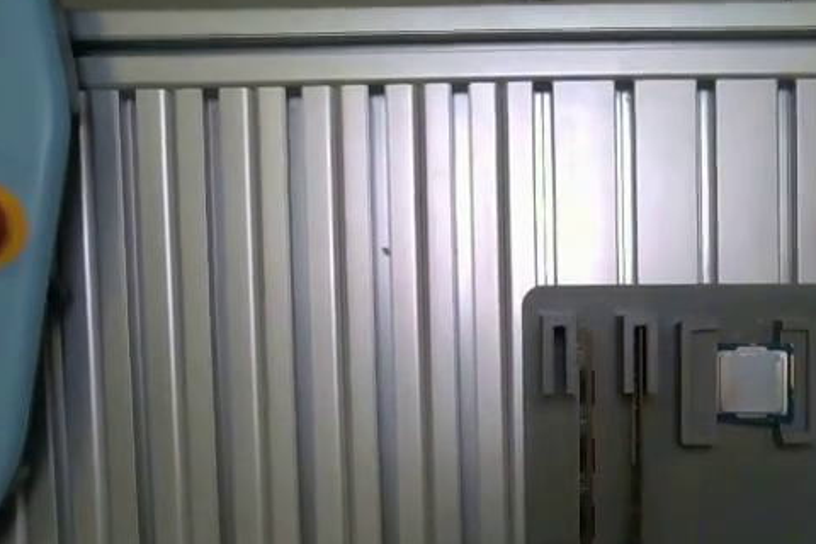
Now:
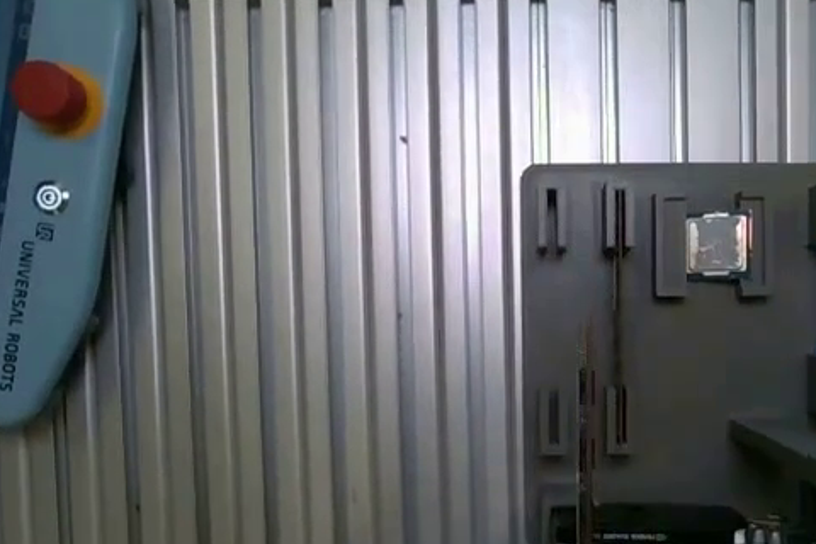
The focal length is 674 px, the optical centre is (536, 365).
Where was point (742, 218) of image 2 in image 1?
[782, 354]
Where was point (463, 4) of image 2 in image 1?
[455, 95]
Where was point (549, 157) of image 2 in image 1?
[556, 272]
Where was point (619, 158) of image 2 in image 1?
[637, 275]
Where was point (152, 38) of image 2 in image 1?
[92, 136]
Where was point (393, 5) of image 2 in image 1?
[373, 97]
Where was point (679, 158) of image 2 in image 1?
[707, 274]
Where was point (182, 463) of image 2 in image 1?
out of view
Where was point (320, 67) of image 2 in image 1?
[288, 168]
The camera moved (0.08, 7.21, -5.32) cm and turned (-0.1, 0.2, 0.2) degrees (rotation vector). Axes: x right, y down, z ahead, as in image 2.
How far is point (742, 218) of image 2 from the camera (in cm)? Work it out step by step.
In image 1: (782, 354)
Lens distortion: small
Without the rotation = (782, 354) rotated by (0.1, -0.2, -0.2) degrees = (779, 352)
Shift in y = 352 - 218 = 134 px
Pixels from centre = 352 - 365 = -13 px
Depth = (focal length * move down - pixels from centre * move ahead) / shift = (674 * 7.21 - (-13) * (-5.32)) / 134 = (4859.54 - 69.16) / 134 = 4790.38 / 134 = 35.7 cm
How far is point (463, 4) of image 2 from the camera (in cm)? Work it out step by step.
In image 1: (455, 95)
Lens distortion: small
Without the rotation = (455, 95) rotated by (0.1, -0.2, -0.2) degrees = (452, 94)
Shift in y = 94 - 4 = 90 px
Pixels from centre = 94 - 365 = -271 px
Depth = (focal length * move down - pixels from centre * move ahead) / shift = (674 * 7.21 - (-271) * (-5.32)) / 90 = (4859.54 - 1441.72) / 90 = 3417.82 / 90 = 38.0 cm
